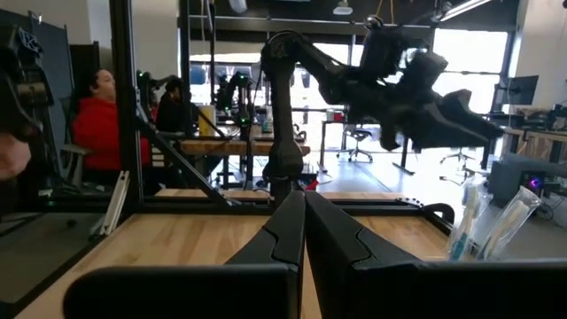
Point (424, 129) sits 35.4 centimetres from the camera.
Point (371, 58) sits 43.0 centimetres from the camera.
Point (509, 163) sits 296.1 centimetres from the camera.
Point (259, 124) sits 199.7 centimetres from the camera.
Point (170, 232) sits 60.3 centimetres from the camera.
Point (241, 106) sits 186.1 centimetres from the camera.
